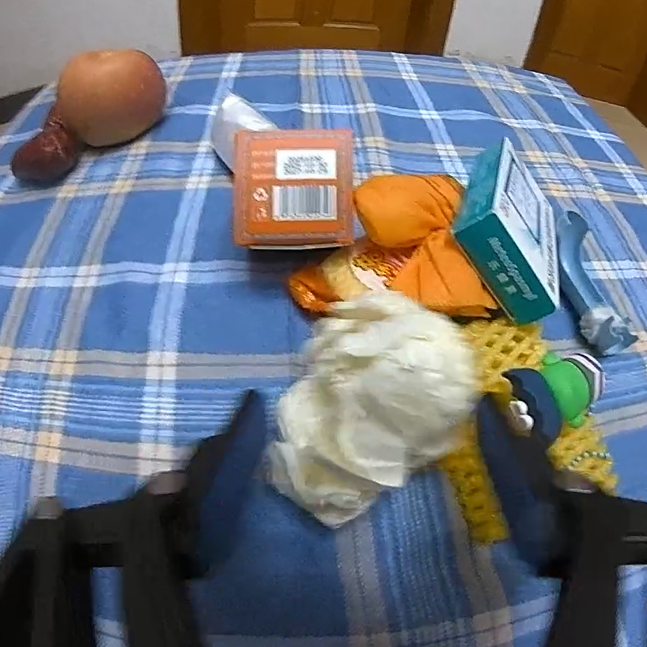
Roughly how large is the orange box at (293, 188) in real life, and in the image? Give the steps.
Physical span ≈ 4.3 cm
Opposite edges: (293, 130), (293, 248)
Span in pixels = 248 − 130 = 118 px
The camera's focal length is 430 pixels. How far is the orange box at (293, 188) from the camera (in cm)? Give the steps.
Distance = focal length × physical span ÷ span in pixels = 430 × 4.3 ÷ 118 = 15.7 cm
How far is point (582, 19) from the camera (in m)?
1.524
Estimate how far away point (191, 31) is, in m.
1.224
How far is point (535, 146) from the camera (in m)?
0.281
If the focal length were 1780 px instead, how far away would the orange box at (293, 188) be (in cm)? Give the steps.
Distance = focal length × physical span ÷ span in pixels = 1780 × 4.3 ÷ 118 = 64.9 cm
